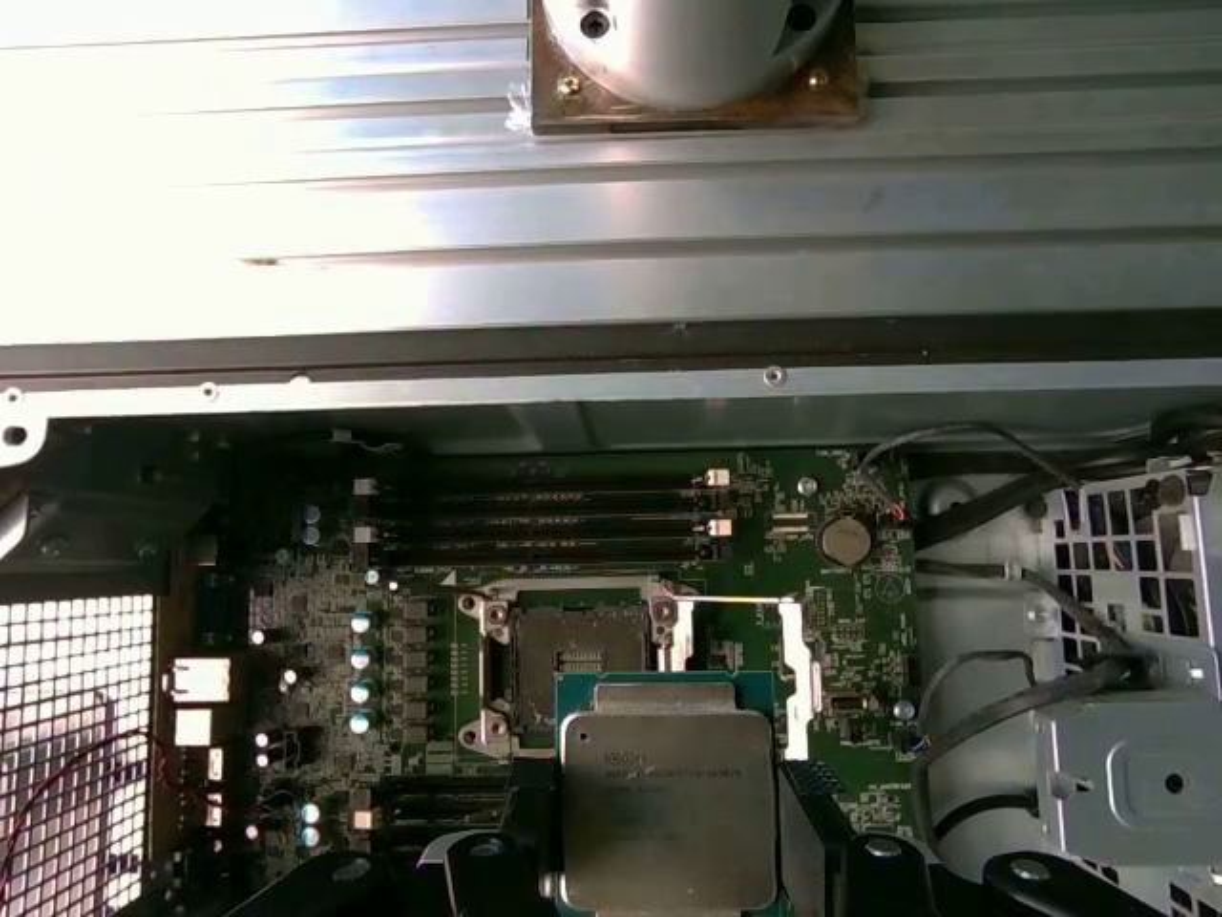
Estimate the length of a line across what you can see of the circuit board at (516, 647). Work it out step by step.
Real span ≈ 27.8 cm
Endpoints: (267, 654), (916, 636)
Span in pixels = √((916 − 267)² + (654 − 636)²) = 649 px
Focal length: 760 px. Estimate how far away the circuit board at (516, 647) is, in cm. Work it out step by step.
Distance from the camera = focal length × real span ÷ span in pixels = 760 × 27.8 ÷ 649 = 32.6 cm
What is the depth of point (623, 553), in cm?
32.3
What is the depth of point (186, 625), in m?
0.309
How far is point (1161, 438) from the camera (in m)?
0.278
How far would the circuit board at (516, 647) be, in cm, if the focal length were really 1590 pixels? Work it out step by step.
Distance from the camera = focal length × real span ÷ span in pixels = 1590 × 27.8 ÷ 649 = 68.1 cm
